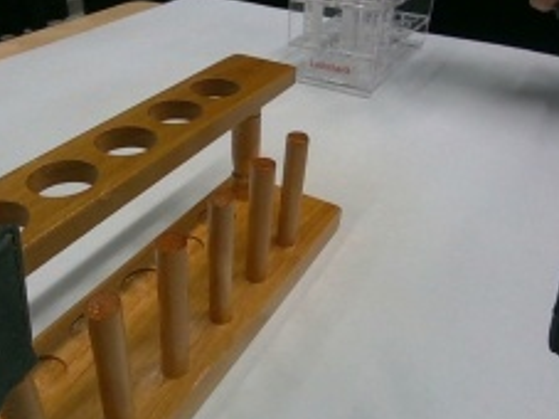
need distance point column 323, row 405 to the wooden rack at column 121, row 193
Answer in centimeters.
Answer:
Around 11.0 cm, point to point.
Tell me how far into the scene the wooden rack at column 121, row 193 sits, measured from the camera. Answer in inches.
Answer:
Close to 6.6 in.
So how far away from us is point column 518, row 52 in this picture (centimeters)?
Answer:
I'd say 57.0 cm.
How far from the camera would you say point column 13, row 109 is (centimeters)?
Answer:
About 40.2 cm from the camera.
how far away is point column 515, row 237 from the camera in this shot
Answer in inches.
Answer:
Maybe 11.9 in.
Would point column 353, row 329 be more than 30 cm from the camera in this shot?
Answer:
No
